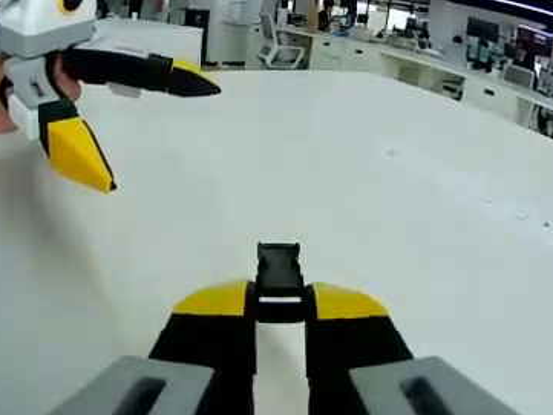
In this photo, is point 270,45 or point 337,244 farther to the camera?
point 270,45

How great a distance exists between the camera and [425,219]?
25.3 centimetres

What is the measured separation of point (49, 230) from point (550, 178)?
23.43 inches

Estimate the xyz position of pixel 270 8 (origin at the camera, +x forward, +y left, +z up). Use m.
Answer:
(3.386, 0.083, 2.378)

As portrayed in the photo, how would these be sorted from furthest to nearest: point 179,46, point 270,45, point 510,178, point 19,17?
1. point 270,45
2. point 179,46
3. point 510,178
4. point 19,17

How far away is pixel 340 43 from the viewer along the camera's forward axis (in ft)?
8.280

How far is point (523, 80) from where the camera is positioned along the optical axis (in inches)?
106.27

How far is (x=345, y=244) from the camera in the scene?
22.0cm

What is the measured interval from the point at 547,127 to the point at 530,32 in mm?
1389

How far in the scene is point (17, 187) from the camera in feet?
0.702

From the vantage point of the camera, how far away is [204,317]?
0.091 metres

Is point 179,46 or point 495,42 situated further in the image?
point 495,42

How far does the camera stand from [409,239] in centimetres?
22.9

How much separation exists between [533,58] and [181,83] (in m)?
4.876

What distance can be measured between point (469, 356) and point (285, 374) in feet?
0.321

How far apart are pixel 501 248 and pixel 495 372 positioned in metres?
0.127

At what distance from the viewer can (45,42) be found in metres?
0.169

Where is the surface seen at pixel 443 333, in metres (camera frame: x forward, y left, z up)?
(0.155, -0.091, -0.074)

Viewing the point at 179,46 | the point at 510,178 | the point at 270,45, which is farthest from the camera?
the point at 270,45

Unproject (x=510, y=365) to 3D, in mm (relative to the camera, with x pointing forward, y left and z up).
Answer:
(130, -126, -96)

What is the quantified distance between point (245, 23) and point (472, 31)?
135.92 inches

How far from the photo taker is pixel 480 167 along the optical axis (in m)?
0.363

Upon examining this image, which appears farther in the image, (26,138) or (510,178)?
(510,178)
